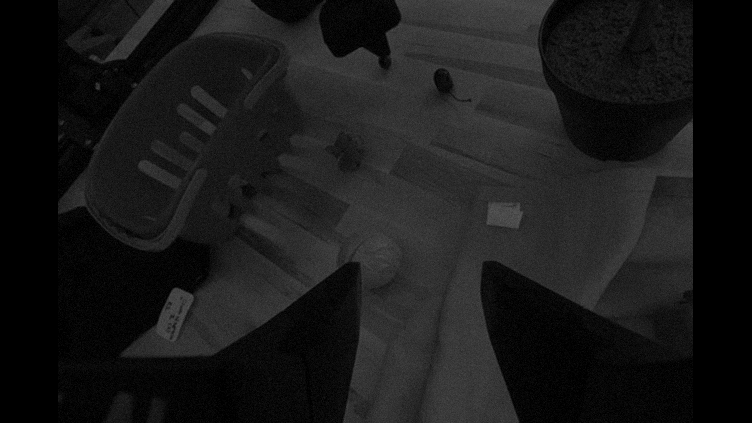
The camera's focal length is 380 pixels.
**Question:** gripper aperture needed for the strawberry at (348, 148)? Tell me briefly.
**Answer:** I'd estimate 31 millimeters.

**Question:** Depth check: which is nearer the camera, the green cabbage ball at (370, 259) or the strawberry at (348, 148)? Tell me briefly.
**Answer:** Looks like the green cabbage ball.

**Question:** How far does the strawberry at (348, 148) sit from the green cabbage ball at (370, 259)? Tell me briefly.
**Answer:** About 120 millimeters, straight-line.

